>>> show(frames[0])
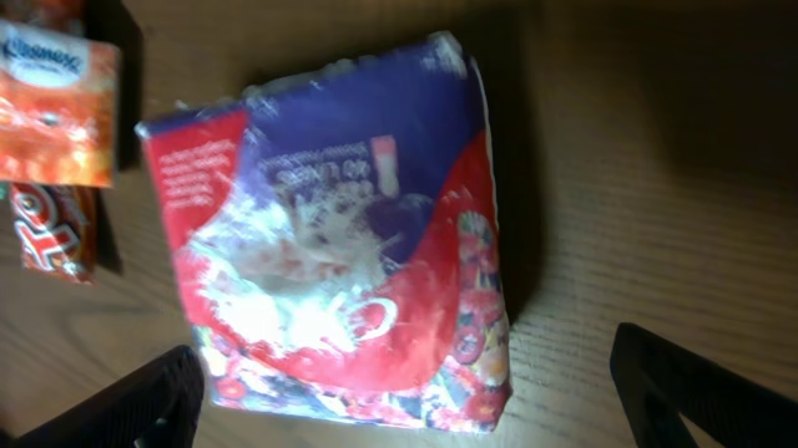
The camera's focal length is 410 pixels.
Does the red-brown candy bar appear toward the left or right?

left

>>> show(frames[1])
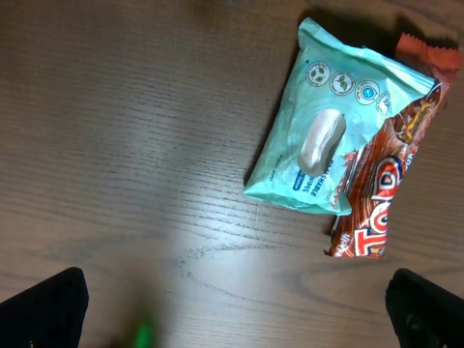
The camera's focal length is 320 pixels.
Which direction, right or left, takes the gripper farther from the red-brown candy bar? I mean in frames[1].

left

